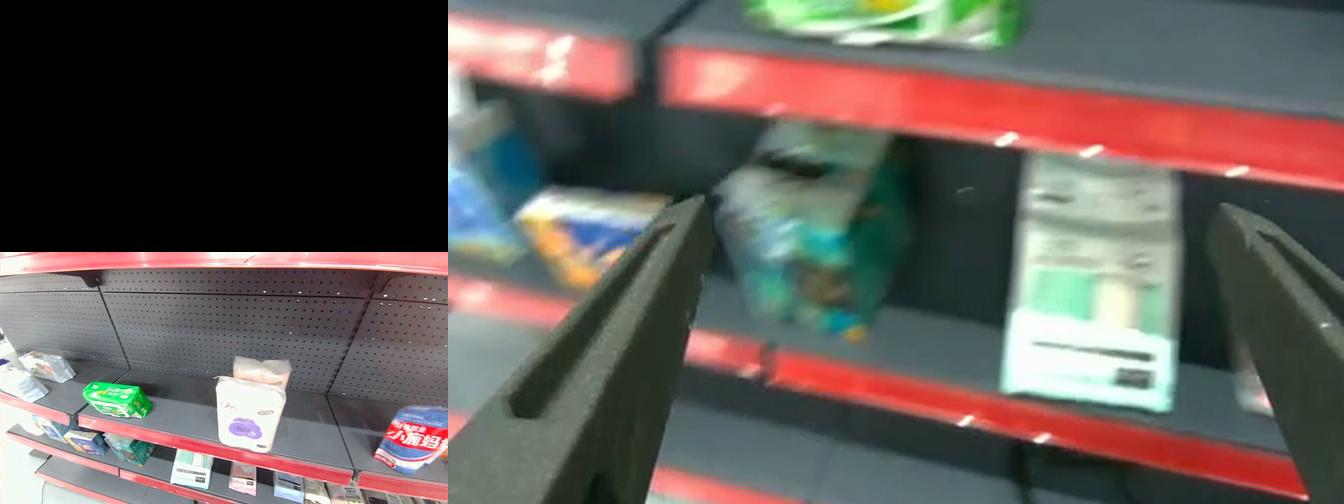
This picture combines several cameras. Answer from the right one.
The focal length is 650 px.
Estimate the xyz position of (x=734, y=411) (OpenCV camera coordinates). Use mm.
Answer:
(-253, 253, 1031)

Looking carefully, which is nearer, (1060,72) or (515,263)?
(1060,72)

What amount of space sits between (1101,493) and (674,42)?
85.2 centimetres

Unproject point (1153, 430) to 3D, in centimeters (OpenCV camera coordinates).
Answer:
(26.2, 18.1, 64.8)

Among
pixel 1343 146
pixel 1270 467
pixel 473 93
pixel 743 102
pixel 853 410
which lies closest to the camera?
pixel 1343 146

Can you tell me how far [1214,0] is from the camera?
473mm

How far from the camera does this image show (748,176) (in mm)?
628

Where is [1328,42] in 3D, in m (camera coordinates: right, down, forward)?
(0.296, -0.144, 0.430)

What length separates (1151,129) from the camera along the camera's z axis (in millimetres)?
399

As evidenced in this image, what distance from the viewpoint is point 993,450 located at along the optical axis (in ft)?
3.267

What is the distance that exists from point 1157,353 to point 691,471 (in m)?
0.683

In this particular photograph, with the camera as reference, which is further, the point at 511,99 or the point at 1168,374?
the point at 511,99

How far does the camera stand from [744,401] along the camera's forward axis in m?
1.045

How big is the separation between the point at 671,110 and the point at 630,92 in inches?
14.21

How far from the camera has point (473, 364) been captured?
3.566 ft

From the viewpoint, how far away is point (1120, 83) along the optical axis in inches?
15.66

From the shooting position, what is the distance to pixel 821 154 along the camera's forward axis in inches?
26.33

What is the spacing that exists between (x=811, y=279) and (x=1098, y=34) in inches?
14.38

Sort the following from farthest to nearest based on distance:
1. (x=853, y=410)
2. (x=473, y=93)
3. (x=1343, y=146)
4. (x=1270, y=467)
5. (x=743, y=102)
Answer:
1. (x=853, y=410)
2. (x=473, y=93)
3. (x=1270, y=467)
4. (x=743, y=102)
5. (x=1343, y=146)

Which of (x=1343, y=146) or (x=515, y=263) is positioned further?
(x=515, y=263)

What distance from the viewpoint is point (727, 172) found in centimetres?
85.0

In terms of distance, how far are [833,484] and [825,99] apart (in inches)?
26.69

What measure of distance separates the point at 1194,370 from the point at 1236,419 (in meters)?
0.064
